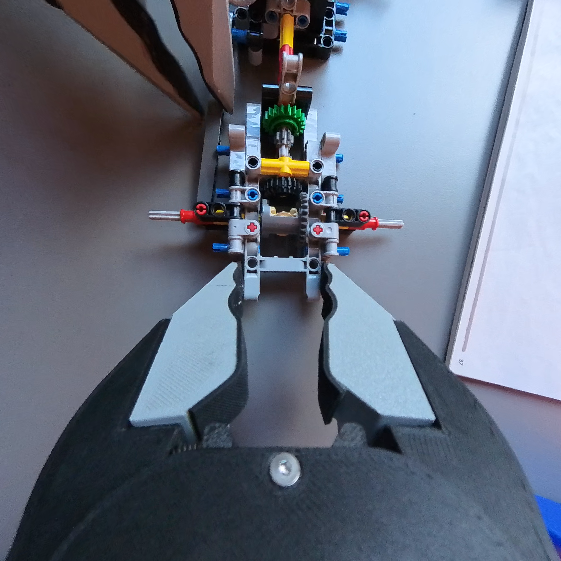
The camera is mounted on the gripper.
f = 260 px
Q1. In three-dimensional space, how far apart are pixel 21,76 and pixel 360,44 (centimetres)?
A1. Measured in 3D, the distance from pixel 21,76 to pixel 360,44 is 20.2 centimetres.

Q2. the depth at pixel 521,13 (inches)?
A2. Pixel 521,13 has a depth from the camera of 6.6 inches.

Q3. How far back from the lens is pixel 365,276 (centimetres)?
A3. Pixel 365,276 sits 15.6 centimetres from the camera.

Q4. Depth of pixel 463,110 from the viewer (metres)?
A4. The z-distance from the camera to pixel 463,110 is 0.162 metres.

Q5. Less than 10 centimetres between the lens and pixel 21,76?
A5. no

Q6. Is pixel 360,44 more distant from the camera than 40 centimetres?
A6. no

